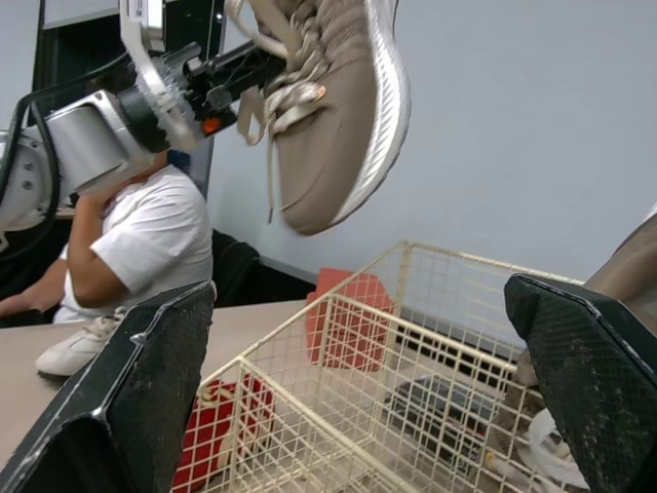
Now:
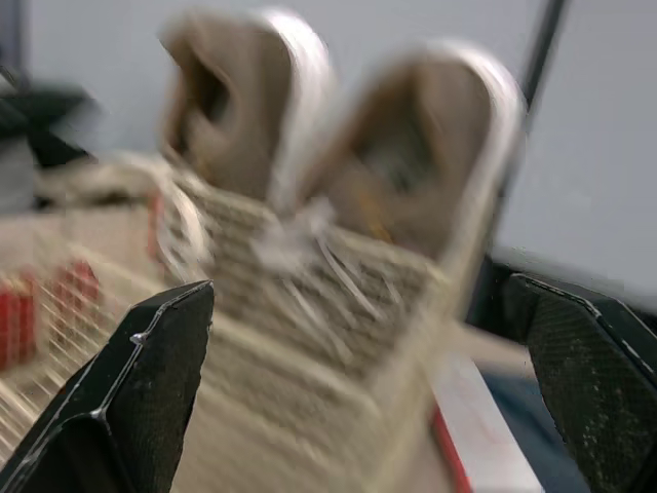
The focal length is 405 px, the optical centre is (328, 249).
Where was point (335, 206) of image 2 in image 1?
hidden
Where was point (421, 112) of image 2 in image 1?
out of view
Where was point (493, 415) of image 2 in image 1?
out of view
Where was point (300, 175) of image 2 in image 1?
hidden
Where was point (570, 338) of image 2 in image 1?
on the gripper
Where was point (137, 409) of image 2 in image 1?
on the gripper
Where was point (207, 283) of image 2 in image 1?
on the gripper
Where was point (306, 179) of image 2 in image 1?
hidden
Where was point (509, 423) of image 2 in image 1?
out of view
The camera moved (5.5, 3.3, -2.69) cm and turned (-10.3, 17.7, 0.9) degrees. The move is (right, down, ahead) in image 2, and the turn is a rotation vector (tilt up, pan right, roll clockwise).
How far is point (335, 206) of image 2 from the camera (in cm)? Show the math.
In image 1: hidden, so can't triangulate
Depth by eye ~ 22.0 cm
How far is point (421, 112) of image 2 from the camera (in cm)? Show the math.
In image 1: out of view, so can't triangulate
Depth by eye ~ 19.6 cm
